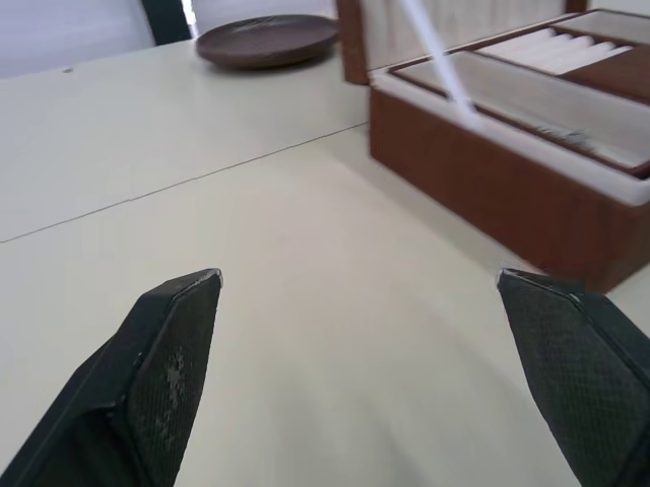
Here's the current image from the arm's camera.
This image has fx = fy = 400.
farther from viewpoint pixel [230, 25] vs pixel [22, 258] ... pixel [230, 25]
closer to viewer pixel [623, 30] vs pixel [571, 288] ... pixel [571, 288]
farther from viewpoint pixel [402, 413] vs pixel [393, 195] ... pixel [393, 195]
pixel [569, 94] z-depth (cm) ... 21.6
